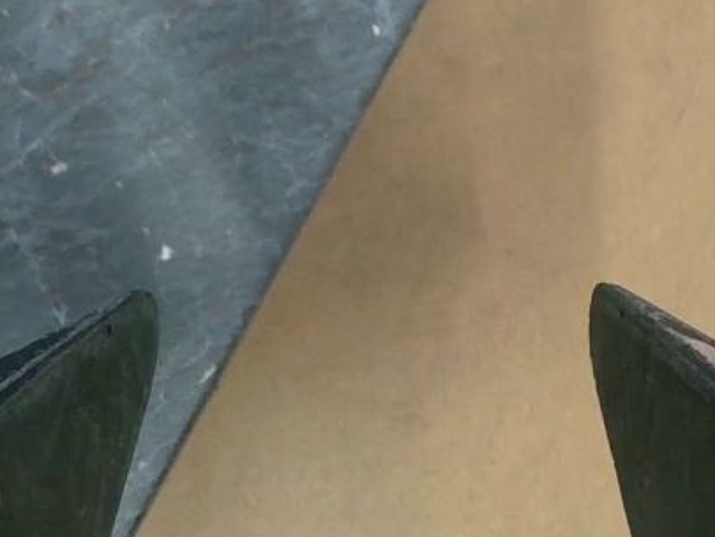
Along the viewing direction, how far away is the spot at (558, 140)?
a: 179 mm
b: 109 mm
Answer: a
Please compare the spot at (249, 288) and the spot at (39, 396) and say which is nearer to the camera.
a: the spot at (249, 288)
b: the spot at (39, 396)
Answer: b
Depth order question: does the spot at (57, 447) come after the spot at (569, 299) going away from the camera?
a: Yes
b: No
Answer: b
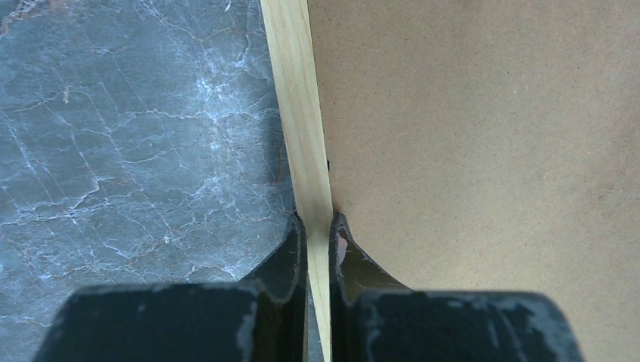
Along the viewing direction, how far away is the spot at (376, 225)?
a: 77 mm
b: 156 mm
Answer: b
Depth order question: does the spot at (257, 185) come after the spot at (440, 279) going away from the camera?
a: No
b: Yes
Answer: a
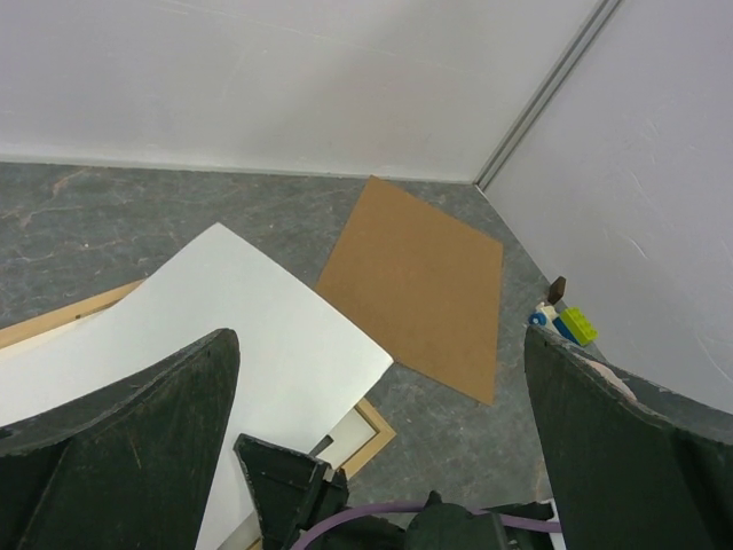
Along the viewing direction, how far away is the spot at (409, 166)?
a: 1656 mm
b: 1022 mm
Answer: b
